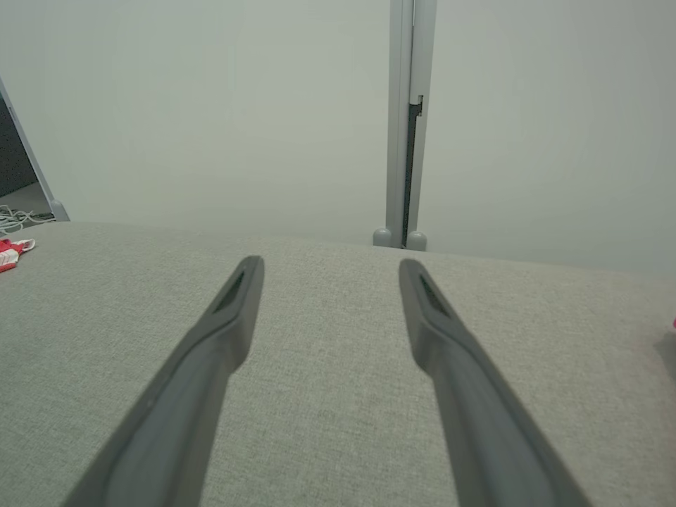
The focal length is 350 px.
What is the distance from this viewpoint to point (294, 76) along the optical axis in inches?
23.77

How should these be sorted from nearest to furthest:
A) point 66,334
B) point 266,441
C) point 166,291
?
1. point 266,441
2. point 66,334
3. point 166,291

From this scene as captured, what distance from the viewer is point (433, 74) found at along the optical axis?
540mm

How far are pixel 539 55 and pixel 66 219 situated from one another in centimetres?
122.1

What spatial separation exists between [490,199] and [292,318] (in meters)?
0.468

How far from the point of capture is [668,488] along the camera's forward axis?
17.9 centimetres

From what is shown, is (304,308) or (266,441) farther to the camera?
(304,308)

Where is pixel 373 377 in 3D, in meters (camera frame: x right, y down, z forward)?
(0.025, 0.089, 0.248)

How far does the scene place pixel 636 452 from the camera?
19.6 centimetres

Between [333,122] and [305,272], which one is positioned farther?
[333,122]

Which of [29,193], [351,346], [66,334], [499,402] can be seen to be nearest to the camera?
[499,402]

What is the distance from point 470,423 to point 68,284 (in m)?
0.449

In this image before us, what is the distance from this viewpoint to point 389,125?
1.976 feet

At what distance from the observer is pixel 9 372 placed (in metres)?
0.268

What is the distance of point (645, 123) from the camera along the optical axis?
0.485 meters

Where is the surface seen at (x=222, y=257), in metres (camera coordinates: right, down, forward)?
(-0.139, 0.004, 0.413)

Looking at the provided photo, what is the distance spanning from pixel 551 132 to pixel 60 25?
0.977 metres

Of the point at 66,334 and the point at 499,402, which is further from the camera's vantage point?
the point at 66,334

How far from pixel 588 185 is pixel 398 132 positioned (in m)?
0.324

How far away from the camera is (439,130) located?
0.582 meters

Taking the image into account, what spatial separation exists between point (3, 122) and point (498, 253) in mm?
2210

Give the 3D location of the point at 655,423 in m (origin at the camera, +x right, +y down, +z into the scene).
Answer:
(0.203, 0.109, 0.211)

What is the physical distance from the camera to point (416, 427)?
215 mm
